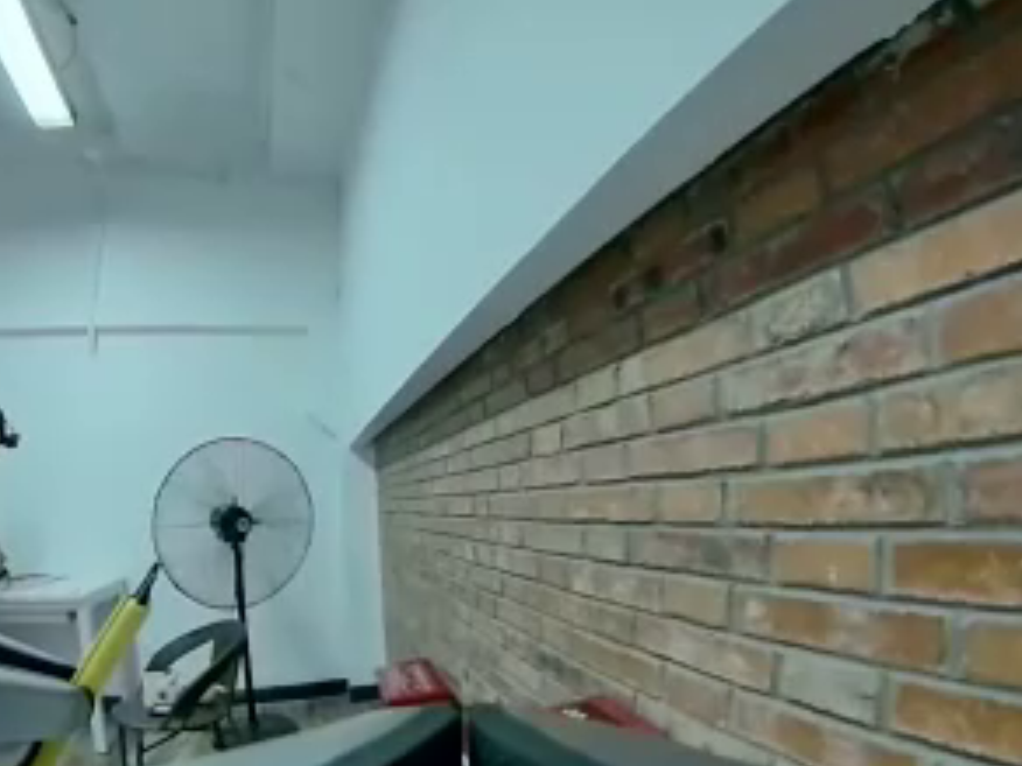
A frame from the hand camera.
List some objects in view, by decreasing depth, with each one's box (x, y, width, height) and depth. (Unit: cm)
black pedestal fan: [154, 437, 158, 301]; 217.6 cm
red object: [378, 658, 80, 52]; 151.0 cm

